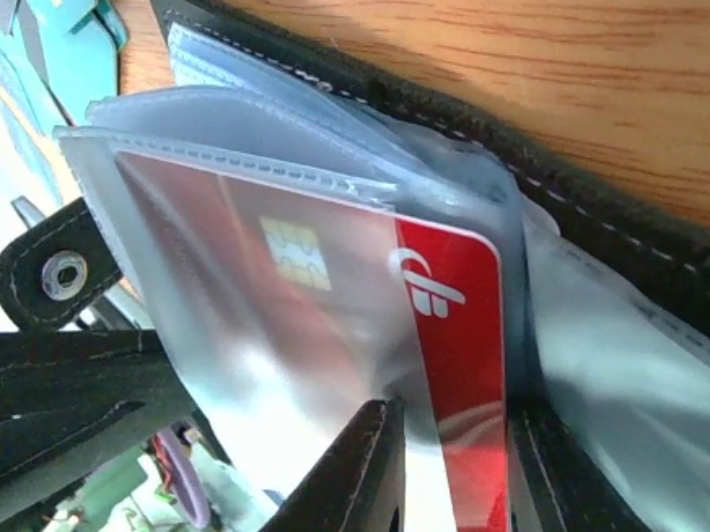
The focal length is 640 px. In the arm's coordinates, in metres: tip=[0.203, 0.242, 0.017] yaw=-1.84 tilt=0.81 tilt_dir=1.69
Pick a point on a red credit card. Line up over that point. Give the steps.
Red credit card: pixel (342, 282)
Going straight down, the gripper lands at: (455, 431)
Error right in the picture ~ -0.013 m
Error up in the picture ~ 0.029 m
Picture right, in the arm's axes = (cos(yaw), sin(yaw)) = (cos(-1.84), sin(-1.84)) = (-0.266, -0.964)
Picture up, in the arm's axes = (-sin(yaw), cos(yaw)) = (0.964, -0.266)
Move = error right * picture right + error up * picture up = -0.013 * (-0.266, -0.964) + 0.029 * (0.964, -0.266) = (0.031, 0.005) m
Target = tip + move = (0.203, 0.242) + (0.031, 0.005) = (0.234, 0.247) m
Distance to move = sqrt(0.031**2 + 0.005**2) = 0.031 m
Lined up to begin with (within 0.02 m)? 0.031 >= 0.02, so no
